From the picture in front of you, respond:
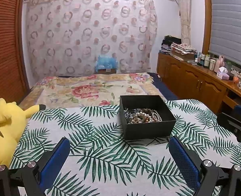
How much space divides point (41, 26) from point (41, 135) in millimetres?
2091

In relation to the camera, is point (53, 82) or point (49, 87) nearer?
point (49, 87)

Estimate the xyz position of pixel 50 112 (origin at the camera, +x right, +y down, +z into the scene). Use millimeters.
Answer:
(-236, 47, 368)

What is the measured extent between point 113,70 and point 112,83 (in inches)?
30.05

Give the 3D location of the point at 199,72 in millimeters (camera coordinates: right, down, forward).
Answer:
(983, -326, 1284)

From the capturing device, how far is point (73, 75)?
2.060m

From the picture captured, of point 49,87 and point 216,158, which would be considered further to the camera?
point 49,87

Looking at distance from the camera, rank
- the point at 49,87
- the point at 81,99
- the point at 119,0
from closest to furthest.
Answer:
the point at 81,99
the point at 49,87
the point at 119,0

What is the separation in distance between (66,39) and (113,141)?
78.91 inches

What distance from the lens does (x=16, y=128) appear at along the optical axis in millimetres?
448

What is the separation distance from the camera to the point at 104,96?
1073 mm

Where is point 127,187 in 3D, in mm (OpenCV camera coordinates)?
(14, 166, 188)

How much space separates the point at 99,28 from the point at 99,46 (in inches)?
12.33

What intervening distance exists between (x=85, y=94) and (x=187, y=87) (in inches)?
52.33

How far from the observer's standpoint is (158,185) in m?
0.189

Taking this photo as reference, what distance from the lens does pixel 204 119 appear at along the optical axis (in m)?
0.368

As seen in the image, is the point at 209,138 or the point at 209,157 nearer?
the point at 209,157

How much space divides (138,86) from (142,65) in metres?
1.064

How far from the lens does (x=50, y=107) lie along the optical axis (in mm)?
854

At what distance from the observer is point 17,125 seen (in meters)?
0.459

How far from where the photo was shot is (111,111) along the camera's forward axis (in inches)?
15.58

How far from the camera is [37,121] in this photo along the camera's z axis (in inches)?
12.70

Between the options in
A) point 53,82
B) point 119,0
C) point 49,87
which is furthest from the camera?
point 119,0
